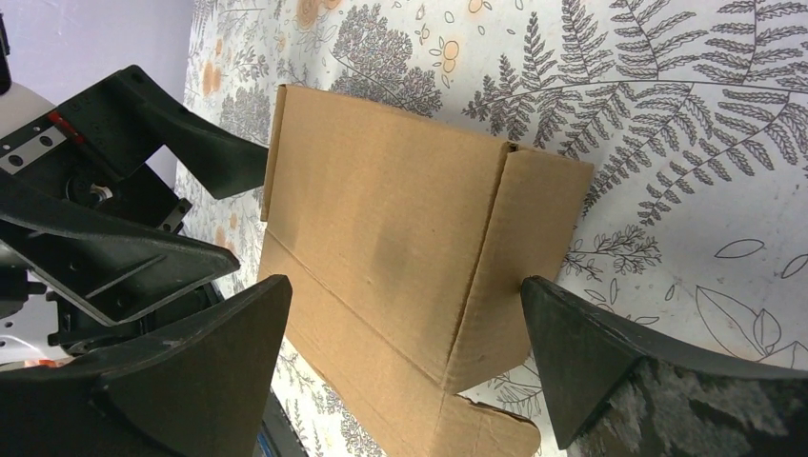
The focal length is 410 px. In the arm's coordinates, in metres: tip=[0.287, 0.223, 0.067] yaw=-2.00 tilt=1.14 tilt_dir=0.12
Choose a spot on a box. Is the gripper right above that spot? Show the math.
Box: pixel (419, 211)
Going straight down, the gripper lands at: (422, 282)
Offset right in the picture ~ 0.000 m
Offset up in the picture ~ 0.026 m
Picture right, in the arm's axes = (cos(yaw), sin(yaw)) = (cos(-2.00), sin(-2.00)) = (-0.416, -0.909)
Picture up, in the arm's axes = (-sin(yaw), cos(yaw)) = (0.909, -0.416)
Move = offset right * picture right + offset up * picture up = 0.000 * (-0.416, -0.909) + 0.026 * (0.909, -0.416) = (0.024, -0.011) m
Goal = tip + move = (0.287, 0.223) + (0.024, -0.011) = (0.311, 0.212) m
Distance to move = sqrt(0.024**2 + (-0.011)**2) = 0.026 m
Lined up (within 0.02 m)? 0.026 >= 0.02, so no
